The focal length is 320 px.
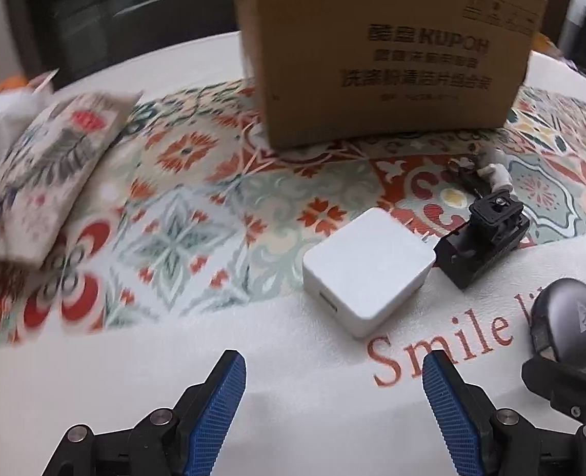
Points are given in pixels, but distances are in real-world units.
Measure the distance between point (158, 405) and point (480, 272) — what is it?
178 millimetres

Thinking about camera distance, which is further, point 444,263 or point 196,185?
point 196,185

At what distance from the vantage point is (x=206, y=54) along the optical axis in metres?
0.431

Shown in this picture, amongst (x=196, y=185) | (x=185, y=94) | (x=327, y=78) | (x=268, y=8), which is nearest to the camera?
(x=268, y=8)

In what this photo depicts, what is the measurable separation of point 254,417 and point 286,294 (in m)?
0.063

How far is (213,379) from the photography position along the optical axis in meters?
0.094

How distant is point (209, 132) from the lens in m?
0.261

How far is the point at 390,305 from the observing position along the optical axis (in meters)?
0.129

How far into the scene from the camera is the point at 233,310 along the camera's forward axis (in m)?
0.153

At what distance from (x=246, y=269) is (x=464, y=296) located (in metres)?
0.119

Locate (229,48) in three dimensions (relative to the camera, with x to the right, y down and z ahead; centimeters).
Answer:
(-11.0, -30.8, 43.9)

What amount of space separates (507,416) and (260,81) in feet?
0.684

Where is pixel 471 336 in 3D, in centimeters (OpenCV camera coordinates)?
(8.9, 4.8, 13.3)

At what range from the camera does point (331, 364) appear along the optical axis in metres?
0.132

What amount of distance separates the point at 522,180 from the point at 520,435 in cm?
22.5

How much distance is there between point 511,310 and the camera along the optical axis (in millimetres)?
138

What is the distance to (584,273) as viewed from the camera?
0.147m

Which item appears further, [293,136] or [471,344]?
[293,136]

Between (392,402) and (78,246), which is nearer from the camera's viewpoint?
(392,402)

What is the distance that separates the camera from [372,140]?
0.776 ft

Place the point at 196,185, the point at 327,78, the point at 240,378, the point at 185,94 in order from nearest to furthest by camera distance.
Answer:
the point at 240,378, the point at 327,78, the point at 196,185, the point at 185,94

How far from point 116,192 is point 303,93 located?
0.525ft

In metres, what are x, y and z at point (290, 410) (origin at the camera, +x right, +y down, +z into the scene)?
(-0.003, 0.073, 0.121)
